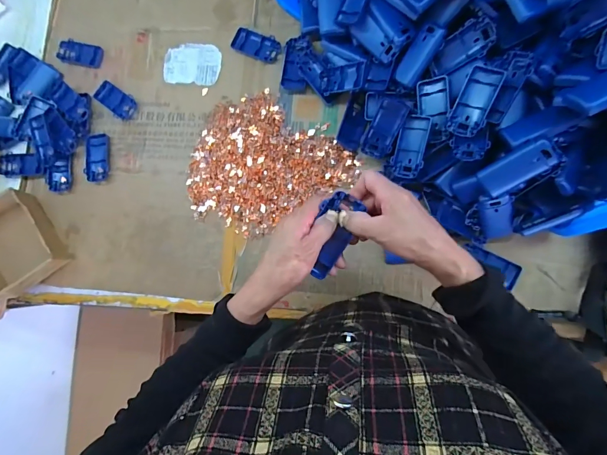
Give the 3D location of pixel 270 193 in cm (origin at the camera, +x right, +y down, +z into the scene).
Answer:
(-5.9, -6.0, 61.0)

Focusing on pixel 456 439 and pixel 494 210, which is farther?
pixel 494 210

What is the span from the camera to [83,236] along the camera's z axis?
678 mm

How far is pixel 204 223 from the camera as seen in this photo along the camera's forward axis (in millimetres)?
638

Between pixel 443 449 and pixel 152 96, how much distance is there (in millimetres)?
723

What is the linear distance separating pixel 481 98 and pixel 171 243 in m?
0.566

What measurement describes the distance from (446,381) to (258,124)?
51.8cm

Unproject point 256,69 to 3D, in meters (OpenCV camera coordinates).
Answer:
(-0.090, -0.299, 0.648)

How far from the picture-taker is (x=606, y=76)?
38.9 centimetres

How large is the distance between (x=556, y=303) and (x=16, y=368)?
120.3 cm

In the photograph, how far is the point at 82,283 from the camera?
66.0cm

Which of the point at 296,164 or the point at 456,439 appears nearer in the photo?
the point at 456,439

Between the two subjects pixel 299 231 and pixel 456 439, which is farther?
pixel 299 231

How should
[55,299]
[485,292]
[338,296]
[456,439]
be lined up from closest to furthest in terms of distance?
1. [456,439]
2. [485,292]
3. [338,296]
4. [55,299]

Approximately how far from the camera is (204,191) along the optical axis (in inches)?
24.92

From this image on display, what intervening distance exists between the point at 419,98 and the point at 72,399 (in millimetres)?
1213

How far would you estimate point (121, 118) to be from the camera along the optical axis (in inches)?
26.67

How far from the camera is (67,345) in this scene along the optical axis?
3.349ft

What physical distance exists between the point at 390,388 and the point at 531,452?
86 mm

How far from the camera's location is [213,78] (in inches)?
26.35

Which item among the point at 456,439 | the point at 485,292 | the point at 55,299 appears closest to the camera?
the point at 456,439

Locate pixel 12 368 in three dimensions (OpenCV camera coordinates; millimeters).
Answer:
(-734, 356, 864)

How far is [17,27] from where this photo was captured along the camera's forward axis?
2.405 feet
